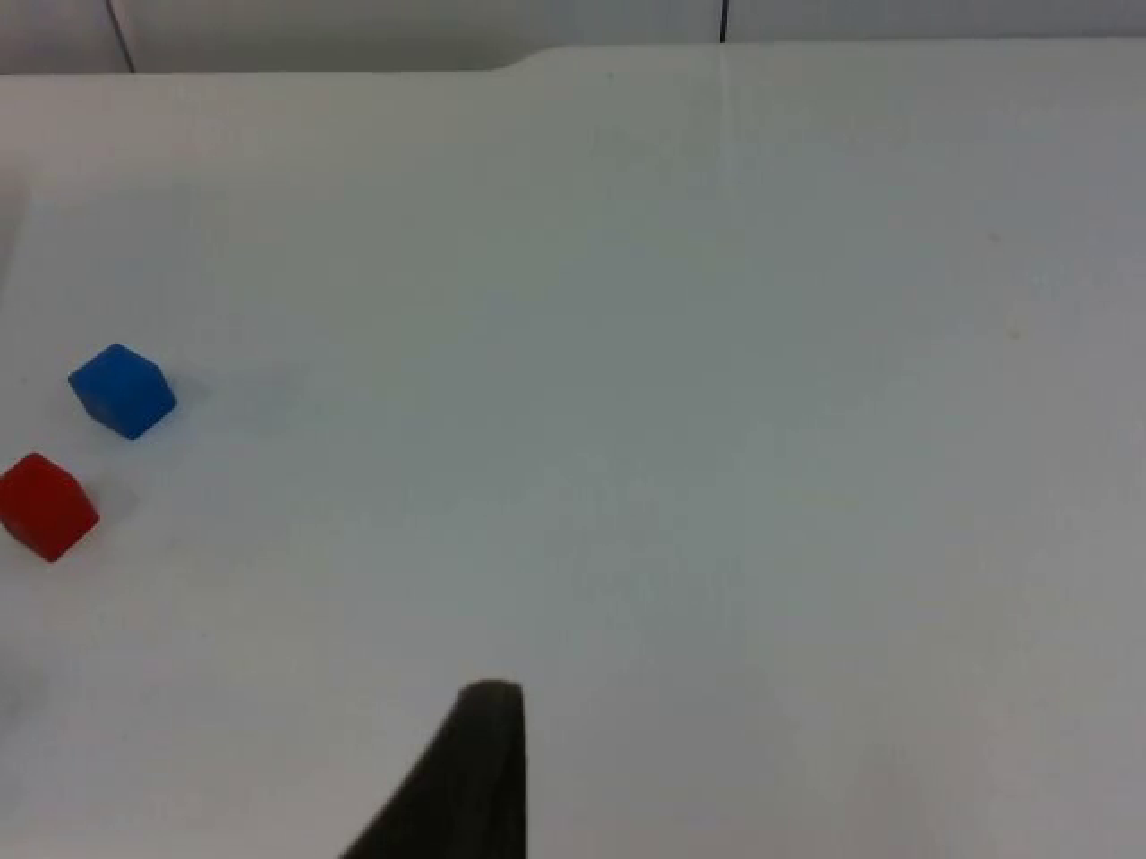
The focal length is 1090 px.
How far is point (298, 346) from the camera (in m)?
0.554
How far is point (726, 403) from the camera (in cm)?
52.3
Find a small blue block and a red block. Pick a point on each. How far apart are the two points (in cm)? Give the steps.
Small blue block: pixel (120, 389), depth ≈ 50.0 cm
Red block: pixel (45, 509), depth ≈ 46.1 cm
Offset across the image ≈ 5.5 cm
Depth offset = 50.0 - 46.1 = 3.9 cm
Total distance = sqrt(offset across the image^2 + depth offset^2) = sqrt(5.5^2 + 3.9^2) = 6.7 cm
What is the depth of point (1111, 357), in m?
0.536
